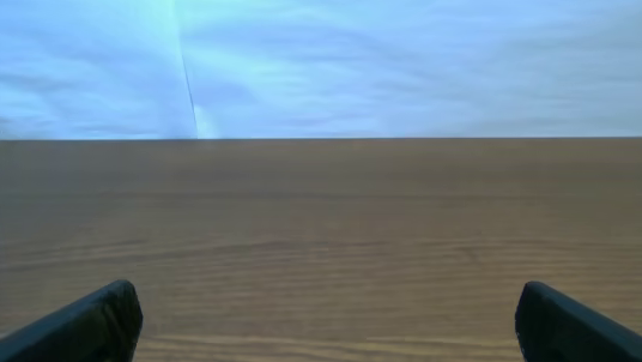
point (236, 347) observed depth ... 308 millimeters
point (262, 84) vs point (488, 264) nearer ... Point (488, 264)
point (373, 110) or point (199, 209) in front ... Point (199, 209)
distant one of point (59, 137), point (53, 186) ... Point (59, 137)
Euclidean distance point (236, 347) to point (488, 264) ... 247 millimeters
